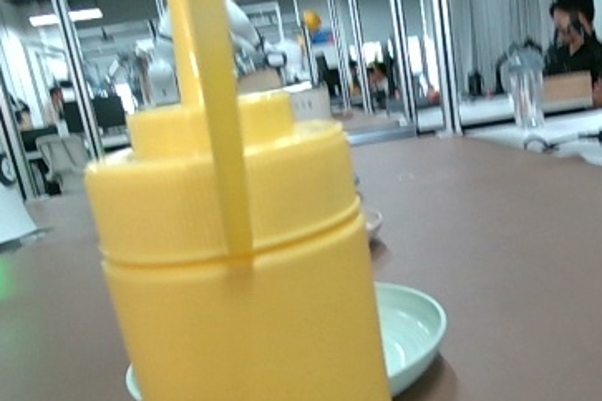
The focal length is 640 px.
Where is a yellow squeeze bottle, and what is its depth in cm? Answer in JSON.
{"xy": [237, 264], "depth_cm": 12.9}
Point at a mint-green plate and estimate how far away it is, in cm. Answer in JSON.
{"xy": [410, 314], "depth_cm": 44.2}
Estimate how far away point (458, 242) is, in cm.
66.9
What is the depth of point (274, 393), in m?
0.14
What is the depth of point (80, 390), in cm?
43.5
